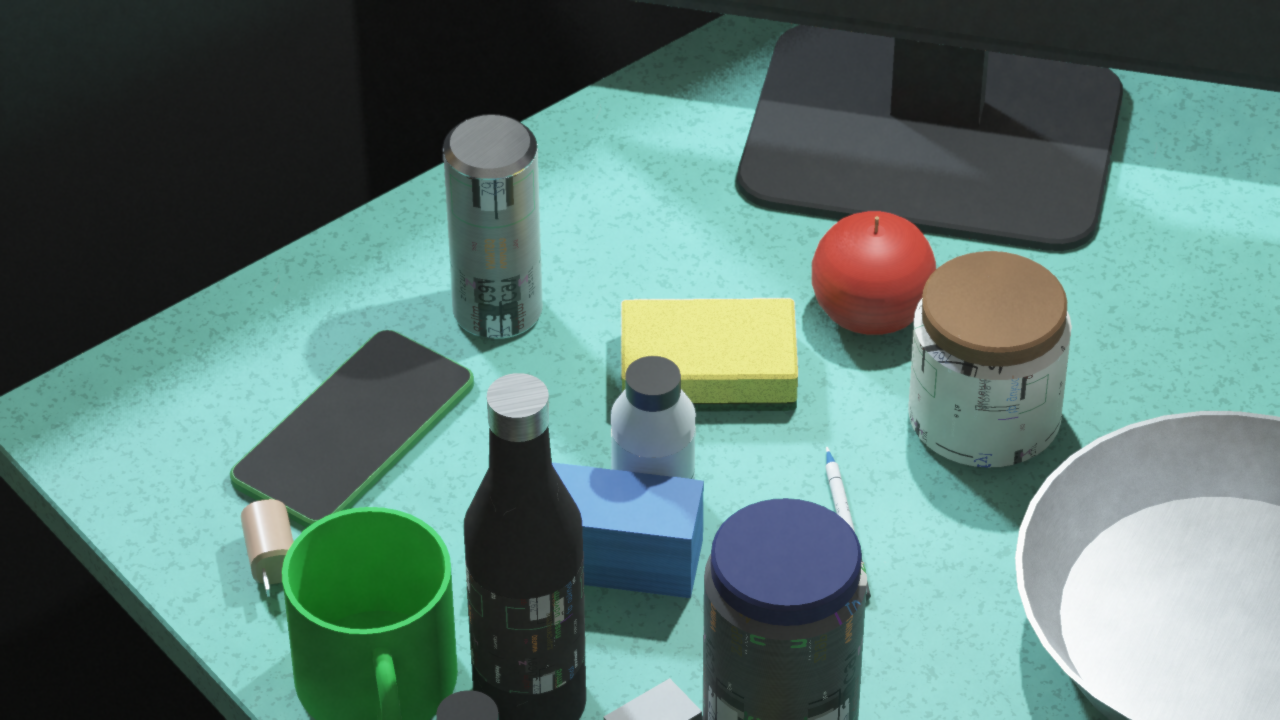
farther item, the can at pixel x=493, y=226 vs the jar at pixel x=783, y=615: can
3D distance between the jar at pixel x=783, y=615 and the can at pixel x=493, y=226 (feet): 1.2
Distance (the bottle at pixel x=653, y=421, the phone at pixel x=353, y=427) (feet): 0.6
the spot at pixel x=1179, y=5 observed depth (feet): 6.9
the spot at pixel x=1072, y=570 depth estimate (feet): 6.5
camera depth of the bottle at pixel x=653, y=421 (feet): 6.4
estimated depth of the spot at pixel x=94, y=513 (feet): 6.6
